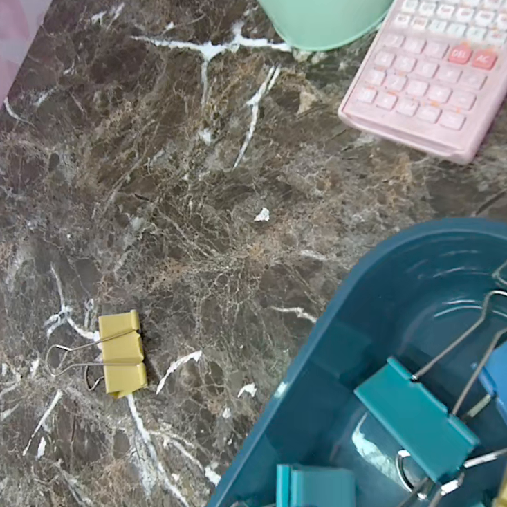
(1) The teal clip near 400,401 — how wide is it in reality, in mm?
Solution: 25 millimeters
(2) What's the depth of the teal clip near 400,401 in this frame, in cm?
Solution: 21.2 centimeters
